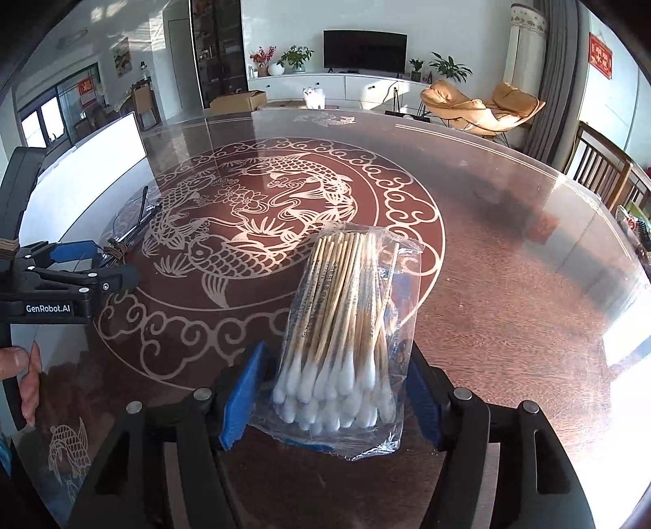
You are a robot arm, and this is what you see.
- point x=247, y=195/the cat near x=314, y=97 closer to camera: point x=247, y=195
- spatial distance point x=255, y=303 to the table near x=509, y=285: 7.0 inches
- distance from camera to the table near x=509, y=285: 6.0 inches
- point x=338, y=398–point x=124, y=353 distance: 5.6 inches
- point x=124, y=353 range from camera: 4.7 inches
